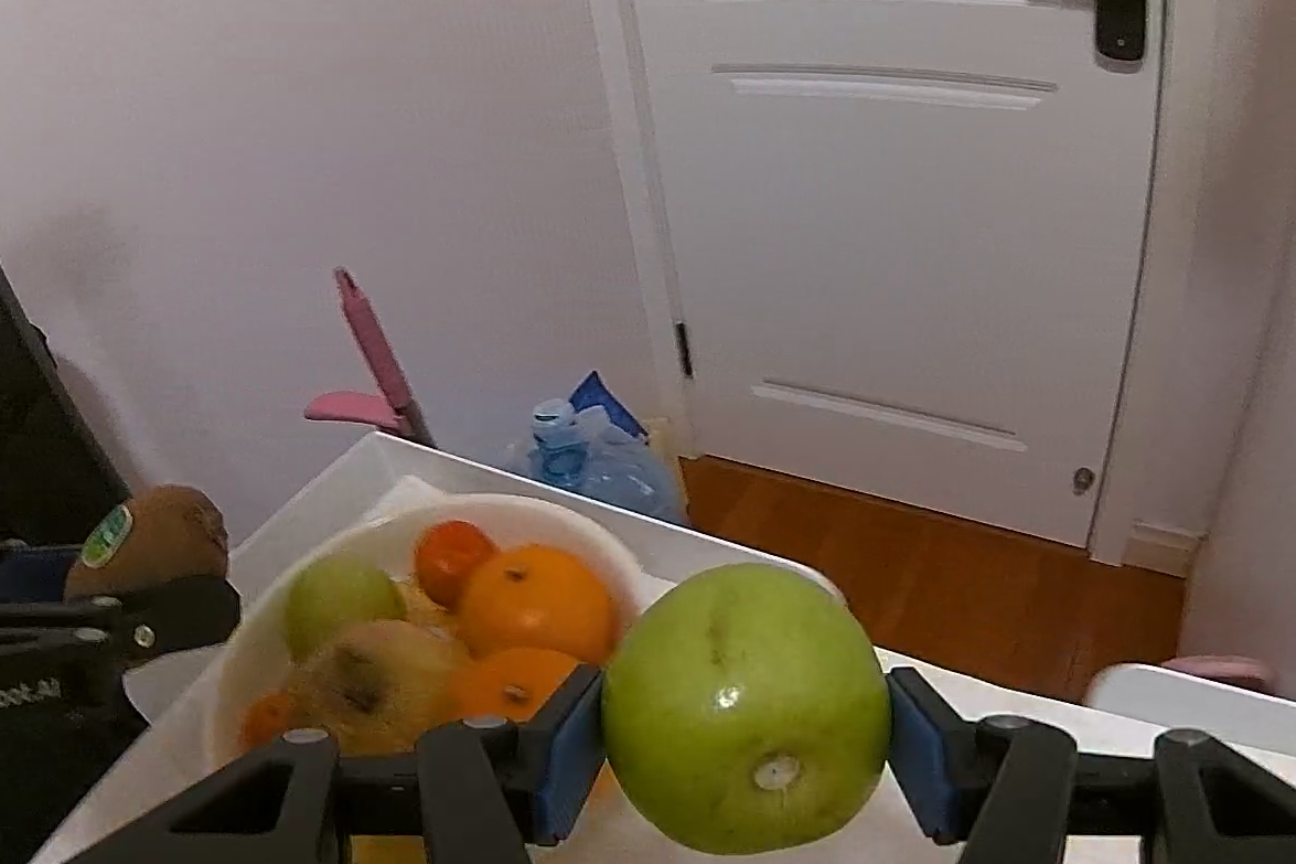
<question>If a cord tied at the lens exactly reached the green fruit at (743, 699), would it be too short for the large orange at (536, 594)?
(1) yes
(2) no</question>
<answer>1</answer>
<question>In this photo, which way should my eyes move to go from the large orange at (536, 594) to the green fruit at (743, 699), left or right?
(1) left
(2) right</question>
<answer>2</answer>
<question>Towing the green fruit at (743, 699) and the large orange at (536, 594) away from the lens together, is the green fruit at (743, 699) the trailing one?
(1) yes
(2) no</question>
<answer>1</answer>
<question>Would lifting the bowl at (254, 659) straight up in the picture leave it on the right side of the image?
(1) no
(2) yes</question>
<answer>1</answer>
